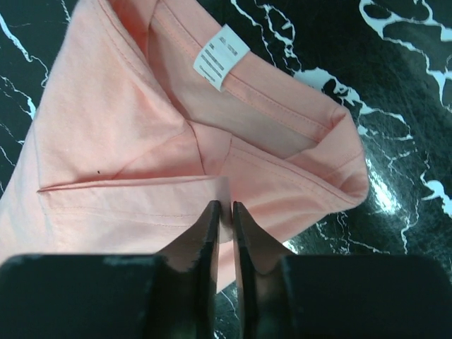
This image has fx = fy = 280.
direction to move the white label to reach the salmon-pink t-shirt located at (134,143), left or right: left
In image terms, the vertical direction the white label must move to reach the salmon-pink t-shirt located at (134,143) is down.
